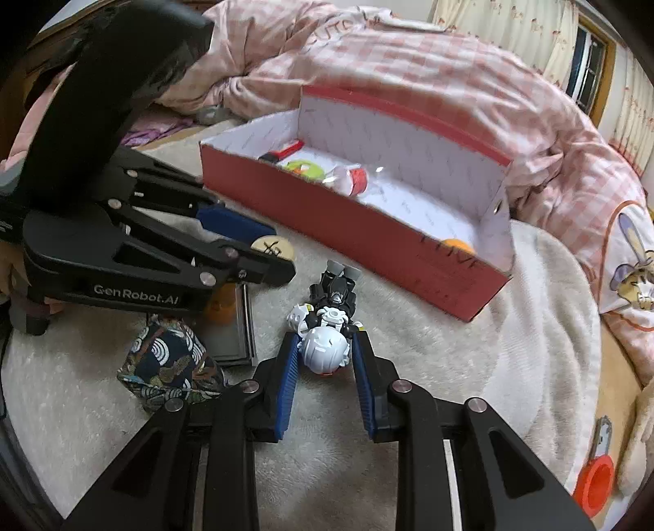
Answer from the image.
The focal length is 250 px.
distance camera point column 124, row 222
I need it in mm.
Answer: 78
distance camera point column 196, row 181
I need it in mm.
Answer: 147
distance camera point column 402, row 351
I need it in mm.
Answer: 139
